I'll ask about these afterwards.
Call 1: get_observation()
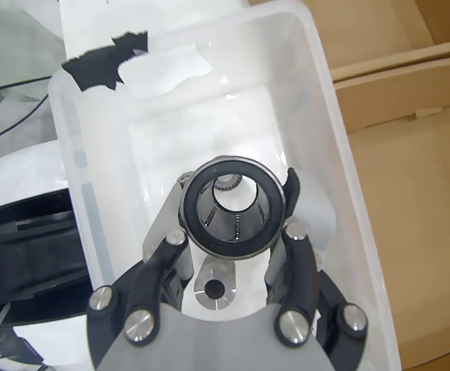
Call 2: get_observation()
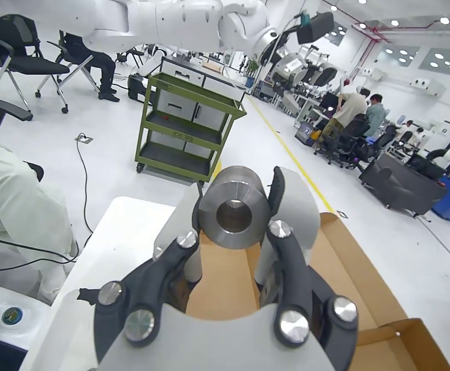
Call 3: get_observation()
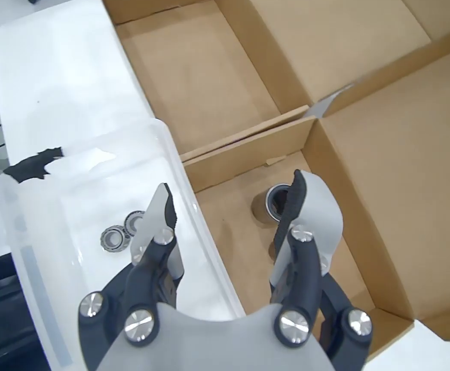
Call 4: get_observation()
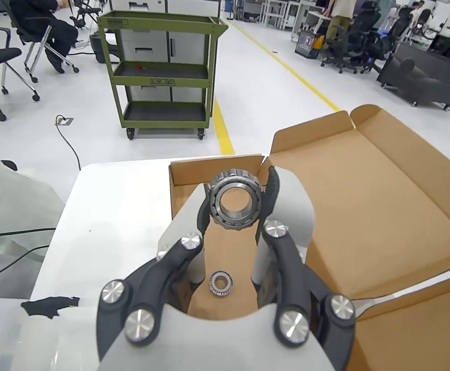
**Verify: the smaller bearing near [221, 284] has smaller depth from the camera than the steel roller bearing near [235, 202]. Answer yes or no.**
yes

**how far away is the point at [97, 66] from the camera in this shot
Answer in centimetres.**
Roughly 243.3 centimetres from the viewpoint.

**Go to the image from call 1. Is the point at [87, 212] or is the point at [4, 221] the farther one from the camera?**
The point at [4, 221], it's more distant.

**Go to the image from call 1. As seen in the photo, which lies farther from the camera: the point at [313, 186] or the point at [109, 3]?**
That would be the point at [109, 3].

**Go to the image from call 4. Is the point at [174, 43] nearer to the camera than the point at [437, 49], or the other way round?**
The point at [174, 43] is in front.

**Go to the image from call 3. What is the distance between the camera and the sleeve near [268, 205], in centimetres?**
25.4 centimetres.

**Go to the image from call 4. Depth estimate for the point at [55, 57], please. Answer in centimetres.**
About 214.4 centimetres from the camera.

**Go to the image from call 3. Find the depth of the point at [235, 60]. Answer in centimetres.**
Approximately 36.3 centimetres.

